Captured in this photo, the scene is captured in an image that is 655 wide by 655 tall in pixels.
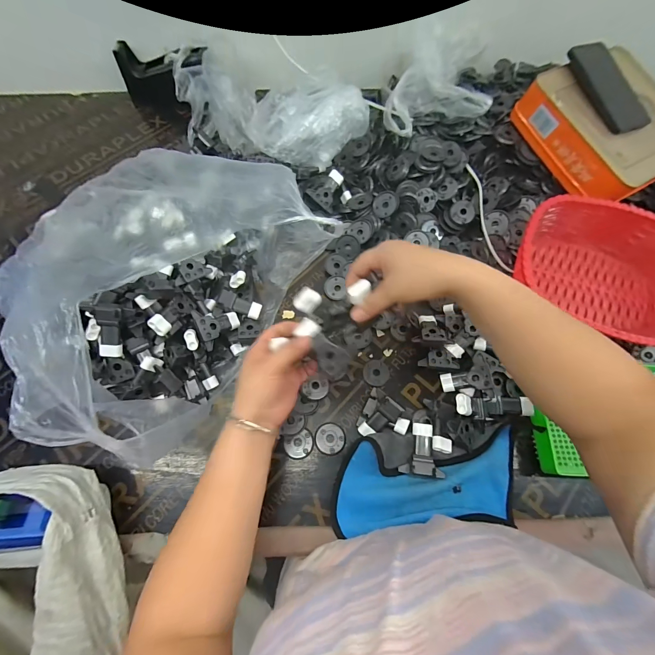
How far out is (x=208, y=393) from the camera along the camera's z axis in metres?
0.44

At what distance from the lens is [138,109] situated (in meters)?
0.70

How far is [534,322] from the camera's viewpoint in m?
0.27

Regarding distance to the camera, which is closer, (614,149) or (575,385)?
(575,385)

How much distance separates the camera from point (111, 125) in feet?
2.26

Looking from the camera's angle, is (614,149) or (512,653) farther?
(614,149)

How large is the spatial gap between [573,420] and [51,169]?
0.94 meters

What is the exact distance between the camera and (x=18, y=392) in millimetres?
241

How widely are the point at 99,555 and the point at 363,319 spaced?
1.234 ft

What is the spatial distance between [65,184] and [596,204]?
0.94 meters

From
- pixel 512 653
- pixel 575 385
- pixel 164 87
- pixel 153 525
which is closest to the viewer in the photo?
pixel 512 653

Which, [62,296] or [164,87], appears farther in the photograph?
[164,87]

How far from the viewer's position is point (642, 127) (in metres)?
0.51

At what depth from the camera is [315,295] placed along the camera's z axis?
0.32m

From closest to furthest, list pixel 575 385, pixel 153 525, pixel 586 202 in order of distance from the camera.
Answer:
pixel 575 385
pixel 153 525
pixel 586 202

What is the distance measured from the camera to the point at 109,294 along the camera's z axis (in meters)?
0.40

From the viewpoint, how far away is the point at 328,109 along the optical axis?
0.51 meters

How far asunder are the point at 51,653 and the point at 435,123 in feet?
2.90

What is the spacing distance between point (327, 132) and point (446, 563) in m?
0.58

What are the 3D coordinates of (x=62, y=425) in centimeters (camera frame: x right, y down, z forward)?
(-21.2, 7.8, 24.8)

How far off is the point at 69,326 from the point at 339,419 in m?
0.32

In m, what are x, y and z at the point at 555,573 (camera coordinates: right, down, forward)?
(0.147, 0.159, 0.201)

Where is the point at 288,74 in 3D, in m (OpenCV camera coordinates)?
(-0.081, -0.521, 0.639)
